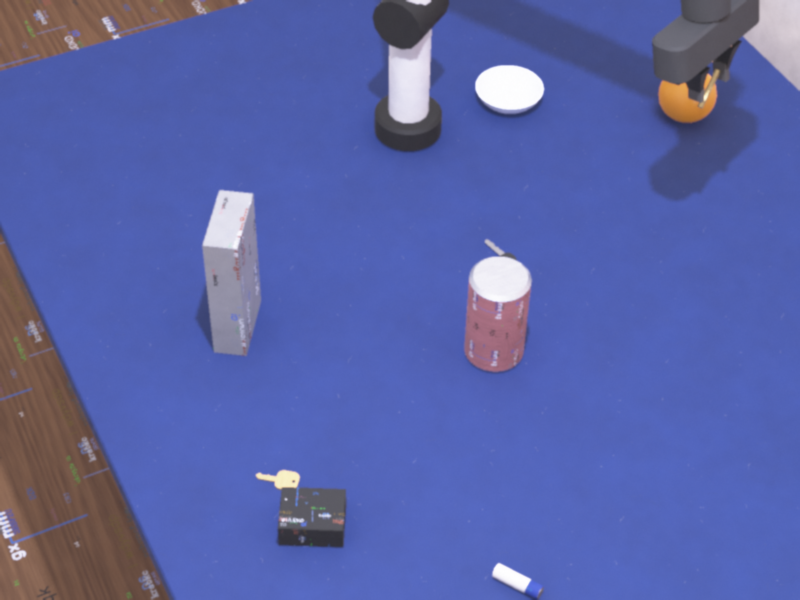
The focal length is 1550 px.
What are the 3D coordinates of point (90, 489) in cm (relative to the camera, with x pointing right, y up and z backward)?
(-48.4, -29.7, -243.0)

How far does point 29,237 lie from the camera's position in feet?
6.061

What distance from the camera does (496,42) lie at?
211.7 centimetres

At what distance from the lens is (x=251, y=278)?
1.704 meters

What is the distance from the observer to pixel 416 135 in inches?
76.35

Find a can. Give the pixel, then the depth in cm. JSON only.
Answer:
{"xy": [497, 313], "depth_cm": 164.1}

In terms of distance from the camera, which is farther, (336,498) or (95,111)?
(95,111)

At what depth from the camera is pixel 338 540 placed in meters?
1.546

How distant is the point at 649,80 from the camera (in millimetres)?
2067

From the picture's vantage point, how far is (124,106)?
2013 millimetres

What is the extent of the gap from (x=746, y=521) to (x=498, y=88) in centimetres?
71.6

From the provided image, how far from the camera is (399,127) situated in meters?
1.940

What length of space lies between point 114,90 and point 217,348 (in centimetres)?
48.4

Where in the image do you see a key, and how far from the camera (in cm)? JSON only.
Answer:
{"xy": [281, 479], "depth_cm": 160.8}

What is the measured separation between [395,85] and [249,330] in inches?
15.18

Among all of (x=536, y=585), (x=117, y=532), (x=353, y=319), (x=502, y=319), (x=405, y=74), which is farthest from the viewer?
(x=117, y=532)

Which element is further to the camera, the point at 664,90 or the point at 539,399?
the point at 664,90

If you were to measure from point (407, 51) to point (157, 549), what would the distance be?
679 millimetres

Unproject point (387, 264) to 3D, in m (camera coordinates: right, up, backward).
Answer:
(-0.015, 0.042, -1.827)
